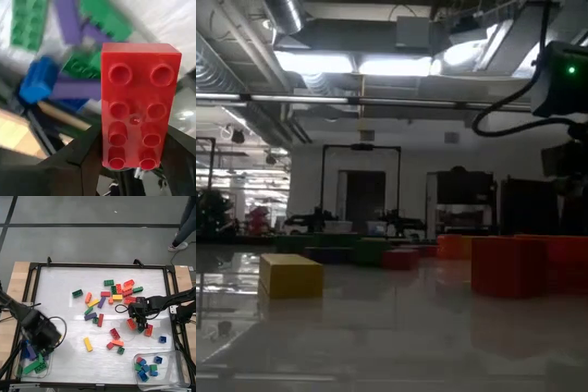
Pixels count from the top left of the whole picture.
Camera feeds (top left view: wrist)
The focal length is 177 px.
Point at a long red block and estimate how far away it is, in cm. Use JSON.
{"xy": [138, 106], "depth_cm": 7.7}
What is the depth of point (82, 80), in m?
0.24
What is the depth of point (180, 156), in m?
0.07
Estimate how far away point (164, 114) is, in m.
0.08
